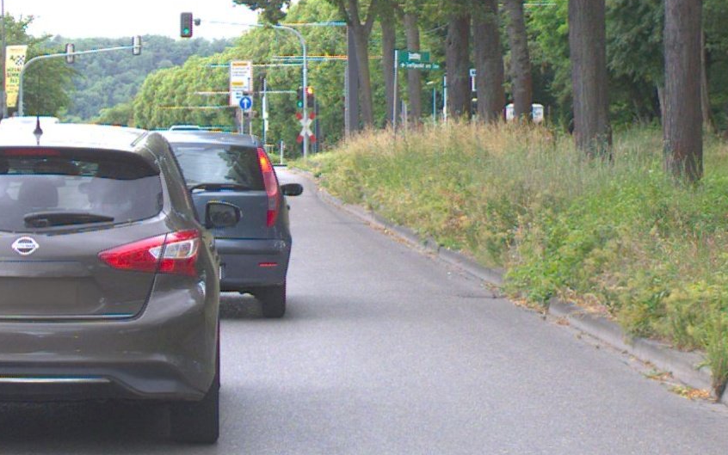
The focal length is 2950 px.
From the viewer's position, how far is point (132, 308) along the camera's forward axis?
13139mm

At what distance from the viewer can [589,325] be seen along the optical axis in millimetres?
23495

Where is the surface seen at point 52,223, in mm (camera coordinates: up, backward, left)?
(20, -13177, 1396)

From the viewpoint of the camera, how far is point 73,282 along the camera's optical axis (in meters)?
13.1

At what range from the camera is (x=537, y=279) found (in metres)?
27.8

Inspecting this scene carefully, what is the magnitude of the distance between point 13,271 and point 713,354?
695 centimetres

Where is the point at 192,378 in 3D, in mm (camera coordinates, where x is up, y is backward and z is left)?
(-666, -13069, 760)

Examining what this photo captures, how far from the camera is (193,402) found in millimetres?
13121

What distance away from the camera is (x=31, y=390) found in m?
13.0

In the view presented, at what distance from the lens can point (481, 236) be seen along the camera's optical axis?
35.4 m

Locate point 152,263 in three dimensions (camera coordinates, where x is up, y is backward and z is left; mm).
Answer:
(-161, -13261, 952)

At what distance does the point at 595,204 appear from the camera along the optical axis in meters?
28.9

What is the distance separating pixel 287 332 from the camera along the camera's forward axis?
21.7 m
